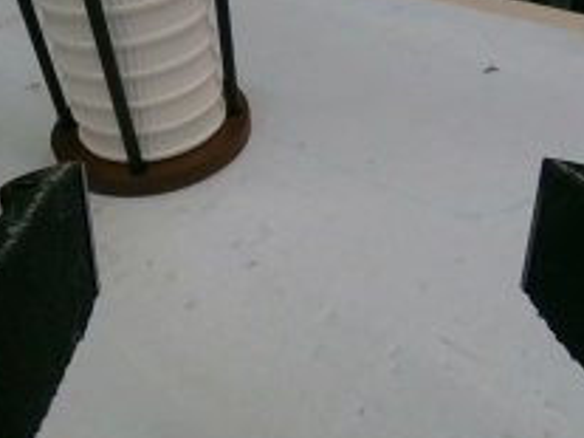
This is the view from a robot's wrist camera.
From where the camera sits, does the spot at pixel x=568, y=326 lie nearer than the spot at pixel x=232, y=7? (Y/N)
Y
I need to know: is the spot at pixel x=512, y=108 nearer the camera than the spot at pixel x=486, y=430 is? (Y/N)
N
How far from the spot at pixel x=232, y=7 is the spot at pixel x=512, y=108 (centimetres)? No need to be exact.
23
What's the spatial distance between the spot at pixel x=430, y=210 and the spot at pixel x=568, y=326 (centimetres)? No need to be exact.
18
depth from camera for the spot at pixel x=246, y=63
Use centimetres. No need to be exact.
39
